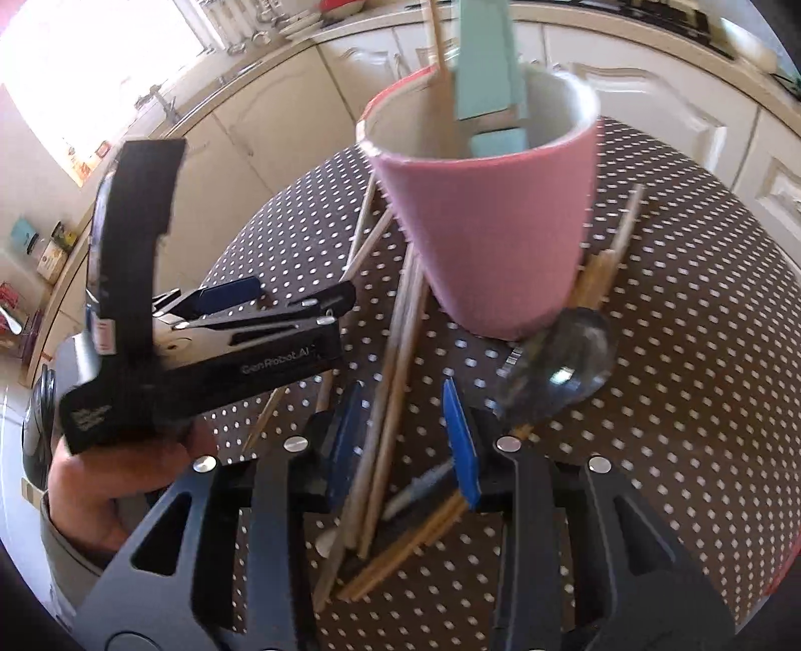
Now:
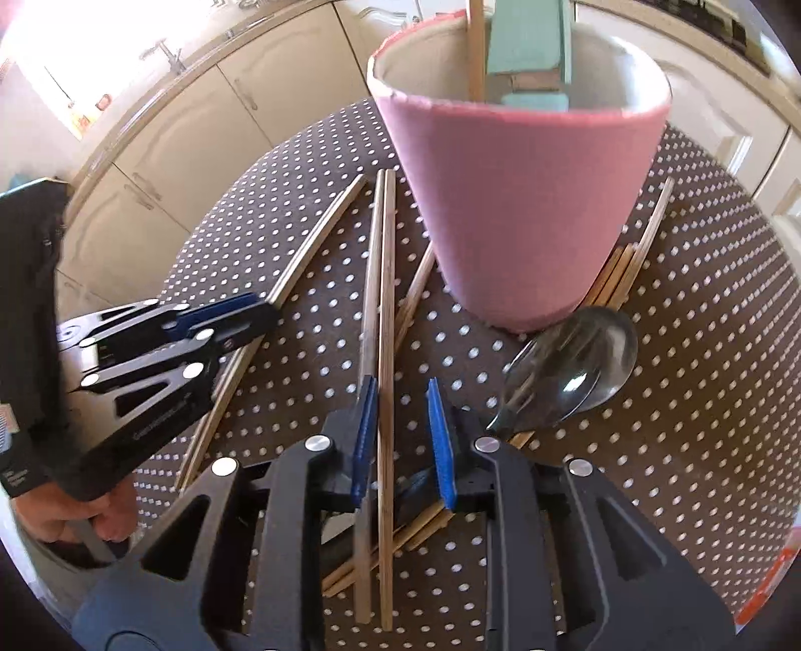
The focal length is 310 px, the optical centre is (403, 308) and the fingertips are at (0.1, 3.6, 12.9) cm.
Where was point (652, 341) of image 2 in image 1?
[634, 334]
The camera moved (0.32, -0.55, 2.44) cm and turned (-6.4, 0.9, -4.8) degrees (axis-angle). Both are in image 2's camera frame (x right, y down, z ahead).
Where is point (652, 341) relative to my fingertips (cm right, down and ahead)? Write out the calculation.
In image 1: (634, 334)
Lens distortion: too large to triangulate
Depth by eye ≈ 11.2 cm
Right of the camera ≈ 11.9 cm
Down from the camera ≈ 1.6 cm
Offset = (right, down, depth) − fingertips = (11.9, 1.6, 11.2) − (0.1, 3.6, 12.9) = (11.8, -2.0, -1.7) cm
Between the fingers? no
